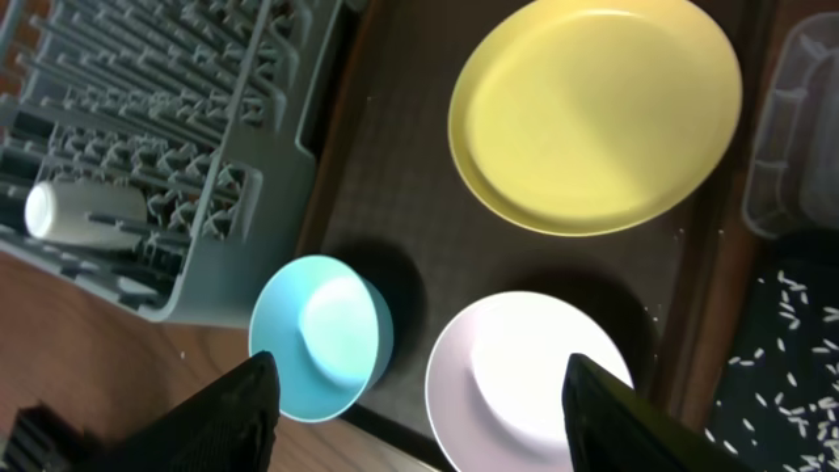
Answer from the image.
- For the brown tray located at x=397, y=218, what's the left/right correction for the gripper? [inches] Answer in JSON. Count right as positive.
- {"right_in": -0.7}
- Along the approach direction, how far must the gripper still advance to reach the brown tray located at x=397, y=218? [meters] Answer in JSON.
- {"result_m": 0.257}
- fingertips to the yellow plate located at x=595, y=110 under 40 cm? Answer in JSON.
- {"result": true}
